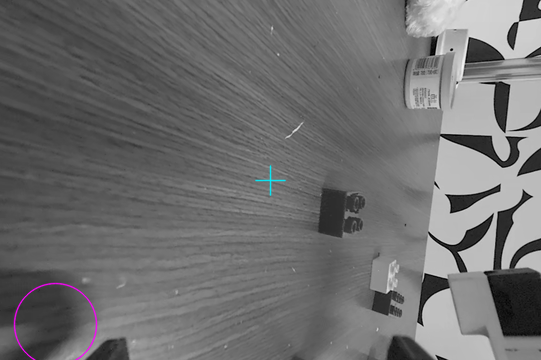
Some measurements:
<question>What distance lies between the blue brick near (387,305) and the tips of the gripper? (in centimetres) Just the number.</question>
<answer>34.2</answer>
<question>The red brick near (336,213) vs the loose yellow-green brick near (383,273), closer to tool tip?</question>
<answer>red brick</answer>
